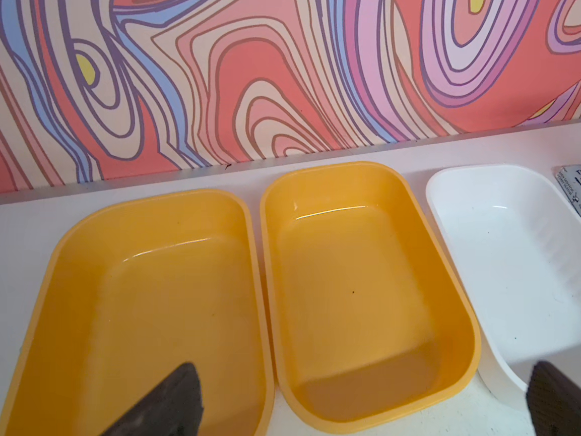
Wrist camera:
Q: I want to know how far pixel (387, 353) is from the camera.
[A] 0.182 m
[B] 0.060 m
[C] 0.104 m
[D] 0.317 m
A: D
Q: I want to know how far pixel (383, 258) is from the camera.
[A] 0.611 m
[B] 0.378 m
A: B
Q: I want to know how far pixel (550, 209) is from the camera.
[A] 0.235 m
[B] 0.344 m
[C] 0.160 m
[D] 0.505 m
A: B
Q: I want to know how far pixel (367, 197) is from the camera.
[A] 0.632 m
[B] 0.274 m
[C] 0.416 m
A: C
